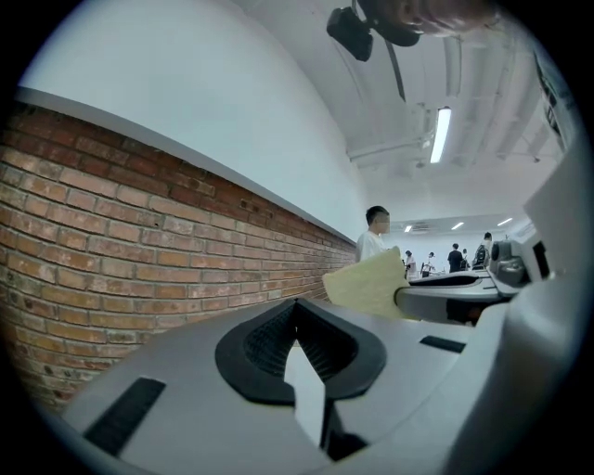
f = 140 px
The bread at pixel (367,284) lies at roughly 163mm from the camera.
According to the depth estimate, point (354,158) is 1988mm from the camera.
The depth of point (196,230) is 458mm.
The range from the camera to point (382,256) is 158mm.
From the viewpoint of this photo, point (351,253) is 2152mm away.
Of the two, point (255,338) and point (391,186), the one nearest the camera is point (255,338).
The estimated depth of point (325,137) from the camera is 1222mm.
